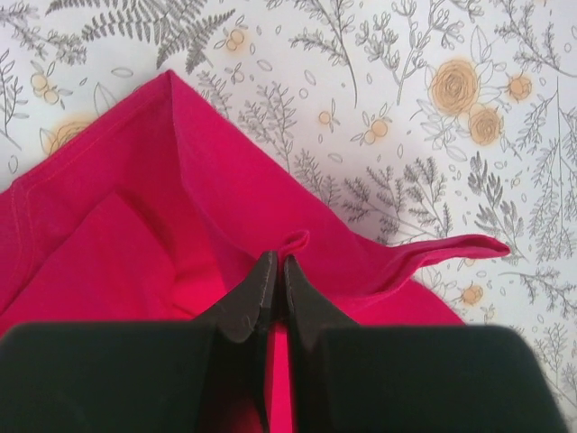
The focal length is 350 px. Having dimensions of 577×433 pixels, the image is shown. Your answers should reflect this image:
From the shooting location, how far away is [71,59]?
8.44 inches

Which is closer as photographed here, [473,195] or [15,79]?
[15,79]

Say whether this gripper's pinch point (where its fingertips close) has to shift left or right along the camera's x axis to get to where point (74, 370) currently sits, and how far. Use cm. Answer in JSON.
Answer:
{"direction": "left", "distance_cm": 1.7}

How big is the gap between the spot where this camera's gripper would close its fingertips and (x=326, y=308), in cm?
6.3

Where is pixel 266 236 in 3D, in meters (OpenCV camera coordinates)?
(-0.009, 0.010, 0.219)

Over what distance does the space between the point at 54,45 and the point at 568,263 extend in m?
0.437

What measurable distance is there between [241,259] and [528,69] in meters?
0.262

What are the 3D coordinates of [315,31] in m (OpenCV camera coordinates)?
(0.022, -0.126, 0.234)

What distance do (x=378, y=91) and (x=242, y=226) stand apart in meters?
0.138

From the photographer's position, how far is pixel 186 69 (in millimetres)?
227

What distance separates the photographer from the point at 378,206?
0.271m

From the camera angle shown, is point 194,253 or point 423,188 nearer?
point 194,253

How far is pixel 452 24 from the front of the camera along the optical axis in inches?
9.80

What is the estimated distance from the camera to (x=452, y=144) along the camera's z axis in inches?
10.64

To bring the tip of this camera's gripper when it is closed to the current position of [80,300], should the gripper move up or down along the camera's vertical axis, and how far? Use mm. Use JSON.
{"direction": "down", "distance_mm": 34}

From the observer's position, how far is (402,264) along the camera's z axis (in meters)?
0.214

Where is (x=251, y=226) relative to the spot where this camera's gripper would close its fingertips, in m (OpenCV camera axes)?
(-0.017, -0.014, 0.069)

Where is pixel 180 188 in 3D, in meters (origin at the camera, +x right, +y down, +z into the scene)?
(-0.066, -0.021, 0.234)

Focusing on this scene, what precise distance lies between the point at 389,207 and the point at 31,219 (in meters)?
0.246

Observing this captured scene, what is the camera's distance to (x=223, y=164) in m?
0.226

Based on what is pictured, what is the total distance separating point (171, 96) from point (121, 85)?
0.033m

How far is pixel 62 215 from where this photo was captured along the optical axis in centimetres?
22.4

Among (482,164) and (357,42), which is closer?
(357,42)

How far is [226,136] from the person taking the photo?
0.230m

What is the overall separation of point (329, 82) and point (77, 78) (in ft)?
0.533
